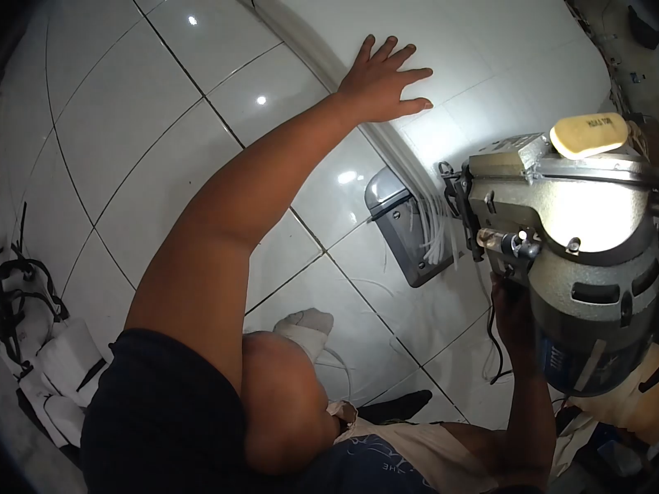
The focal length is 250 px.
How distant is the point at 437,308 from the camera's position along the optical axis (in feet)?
1.781

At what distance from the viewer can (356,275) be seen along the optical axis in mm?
504

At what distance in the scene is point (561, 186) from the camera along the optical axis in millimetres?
128

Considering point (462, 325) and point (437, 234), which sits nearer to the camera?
point (437, 234)

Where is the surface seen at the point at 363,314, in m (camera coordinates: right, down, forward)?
(0.072, 0.144, 0.524)

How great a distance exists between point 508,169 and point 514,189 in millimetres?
20

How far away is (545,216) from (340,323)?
0.448 meters

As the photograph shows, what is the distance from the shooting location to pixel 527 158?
158 millimetres

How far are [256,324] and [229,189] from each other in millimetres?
371

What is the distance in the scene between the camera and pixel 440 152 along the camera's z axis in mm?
330

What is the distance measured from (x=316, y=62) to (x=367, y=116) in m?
0.199

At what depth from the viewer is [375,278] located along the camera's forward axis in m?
0.509

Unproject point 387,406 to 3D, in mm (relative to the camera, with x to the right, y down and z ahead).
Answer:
(158, 447, 594)

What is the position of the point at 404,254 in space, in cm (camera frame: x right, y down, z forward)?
(15.4, 1.6, 50.5)

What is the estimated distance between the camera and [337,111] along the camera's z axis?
0.260 m

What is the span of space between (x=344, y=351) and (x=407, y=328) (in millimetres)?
153

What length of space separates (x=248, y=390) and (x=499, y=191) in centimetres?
27.3

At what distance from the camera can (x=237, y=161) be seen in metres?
0.227

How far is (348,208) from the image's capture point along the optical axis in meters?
0.472

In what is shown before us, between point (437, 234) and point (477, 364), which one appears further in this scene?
point (477, 364)
